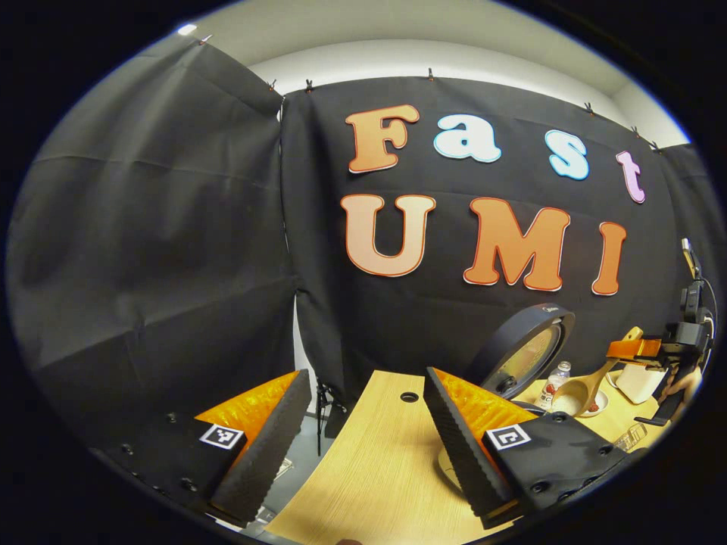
### What depth does the camera see the surface at [288, 258] at? A rough figure will do.
roughly 92 centimetres

### Guess how far the surface at [391, 382] is from the lens. A rough figure will do.
roughly 76 centimetres

### What distance separates the surface at [168, 356] from the surface at [391, 382]? A rough figure will do.
roughly 70 centimetres

### Depth of the surface at [459, 328] from the viewer? A rough figure will do.
roughly 77 centimetres

### How far away does the surface at [323, 172] sit from the point where this was shot? A rough figure will do.
roughly 88 centimetres

### How far does the surface at [361, 182] lie from the point of view of this shot? A rough figure will do.
roughly 82 centimetres

